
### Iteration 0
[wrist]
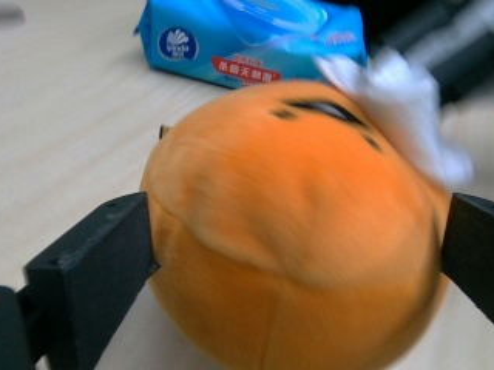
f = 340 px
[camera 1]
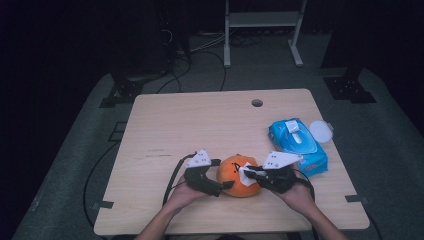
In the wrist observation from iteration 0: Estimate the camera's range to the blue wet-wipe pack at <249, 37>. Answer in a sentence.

Its depth is about 0.275 m.


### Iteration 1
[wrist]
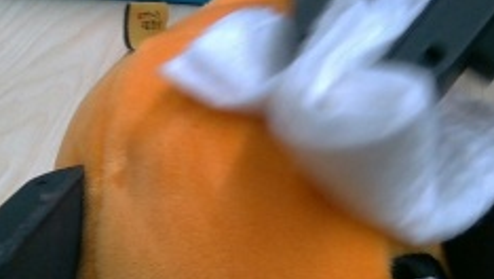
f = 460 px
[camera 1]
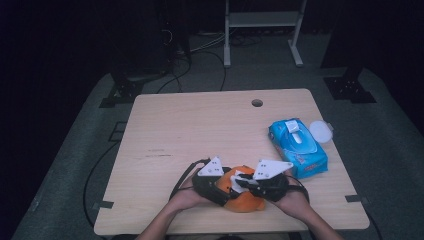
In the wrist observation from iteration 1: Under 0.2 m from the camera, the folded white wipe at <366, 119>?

yep

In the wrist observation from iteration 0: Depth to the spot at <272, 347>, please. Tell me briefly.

Roughly 0.075 m from the viewpoint.

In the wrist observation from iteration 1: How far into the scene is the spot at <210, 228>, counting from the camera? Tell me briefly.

About 0.072 m from the camera.

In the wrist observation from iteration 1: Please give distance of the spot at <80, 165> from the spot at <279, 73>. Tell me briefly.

roughly 0.042 m

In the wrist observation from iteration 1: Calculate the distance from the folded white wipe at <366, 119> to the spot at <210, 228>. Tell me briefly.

About 0.030 m, straight-line.

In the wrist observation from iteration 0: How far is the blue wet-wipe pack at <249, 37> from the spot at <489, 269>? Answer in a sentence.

I'd say 0.253 m.

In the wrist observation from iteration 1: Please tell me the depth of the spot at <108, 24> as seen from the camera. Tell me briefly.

Looks like 0.269 m.

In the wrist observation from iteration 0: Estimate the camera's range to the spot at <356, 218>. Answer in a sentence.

It's about 0.078 m away.

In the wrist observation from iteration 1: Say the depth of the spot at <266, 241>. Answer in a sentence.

It's about 0.072 m away.

